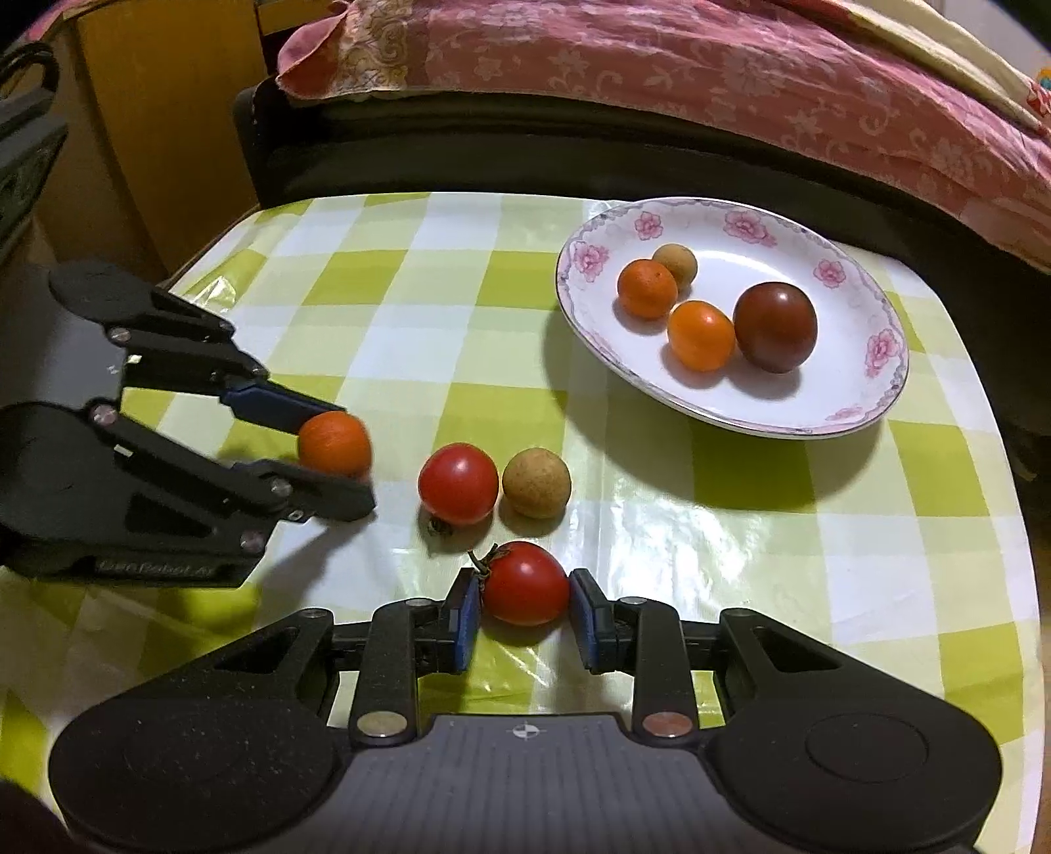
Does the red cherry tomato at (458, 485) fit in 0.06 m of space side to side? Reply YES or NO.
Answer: YES
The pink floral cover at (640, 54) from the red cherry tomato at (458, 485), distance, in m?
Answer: 0.292 m
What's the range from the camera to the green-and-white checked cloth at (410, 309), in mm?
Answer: 258 mm
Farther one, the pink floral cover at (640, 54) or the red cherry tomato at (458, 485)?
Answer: The pink floral cover
